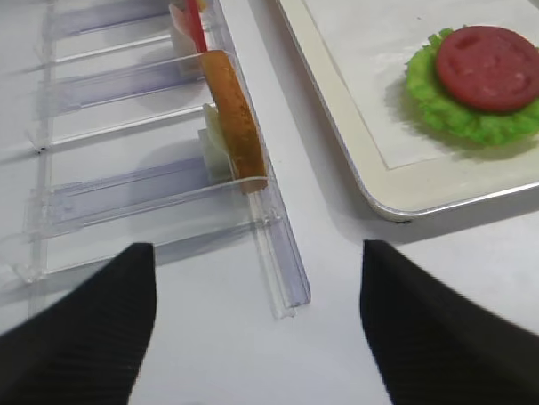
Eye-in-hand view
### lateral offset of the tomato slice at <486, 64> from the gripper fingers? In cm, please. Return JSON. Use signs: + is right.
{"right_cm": 18.1}

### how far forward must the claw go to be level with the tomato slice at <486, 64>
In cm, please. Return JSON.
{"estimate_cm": 24.3}

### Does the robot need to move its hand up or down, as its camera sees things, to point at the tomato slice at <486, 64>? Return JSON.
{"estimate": "up"}

